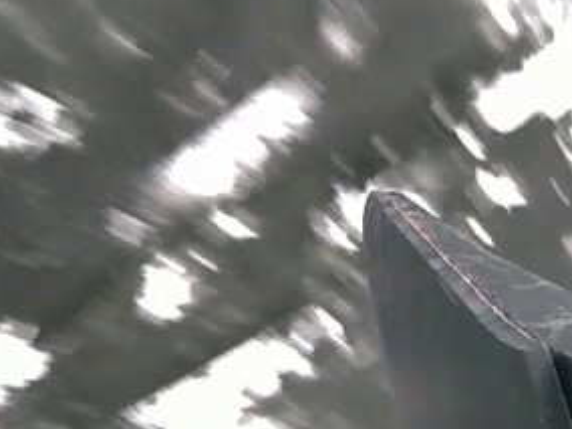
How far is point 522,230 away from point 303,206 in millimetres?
94

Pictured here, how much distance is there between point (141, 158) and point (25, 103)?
47 mm

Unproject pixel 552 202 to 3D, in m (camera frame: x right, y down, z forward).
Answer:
(0.109, -0.006, 0.338)

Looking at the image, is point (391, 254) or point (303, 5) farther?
point (303, 5)

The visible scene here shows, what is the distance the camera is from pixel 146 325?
311 millimetres

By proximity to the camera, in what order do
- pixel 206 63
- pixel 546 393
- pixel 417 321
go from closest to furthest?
1. pixel 546 393
2. pixel 417 321
3. pixel 206 63

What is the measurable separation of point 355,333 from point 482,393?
0.798 ft

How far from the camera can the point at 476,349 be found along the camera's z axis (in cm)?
9.3

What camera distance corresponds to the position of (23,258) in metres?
0.29

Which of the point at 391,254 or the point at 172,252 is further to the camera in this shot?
the point at 172,252

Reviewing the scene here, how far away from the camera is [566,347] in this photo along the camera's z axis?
0.08 meters

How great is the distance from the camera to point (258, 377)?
0.33 meters

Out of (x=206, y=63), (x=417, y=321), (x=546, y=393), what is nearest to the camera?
(x=546, y=393)

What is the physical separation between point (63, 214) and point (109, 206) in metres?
0.02

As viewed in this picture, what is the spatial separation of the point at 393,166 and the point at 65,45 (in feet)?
0.44

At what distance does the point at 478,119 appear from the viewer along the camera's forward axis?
0.32m

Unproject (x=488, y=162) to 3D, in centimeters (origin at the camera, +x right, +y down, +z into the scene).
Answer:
(8.0, -2.1, 32.4)

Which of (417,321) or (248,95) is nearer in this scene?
(417,321)

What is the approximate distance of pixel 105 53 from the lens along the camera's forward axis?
0.904 feet

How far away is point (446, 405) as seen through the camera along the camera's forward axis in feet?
0.35

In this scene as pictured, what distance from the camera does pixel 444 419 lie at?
4.22 inches

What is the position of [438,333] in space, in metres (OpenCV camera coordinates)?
(0.019, 0.015, 0.108)

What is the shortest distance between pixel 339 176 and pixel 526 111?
0.264 feet
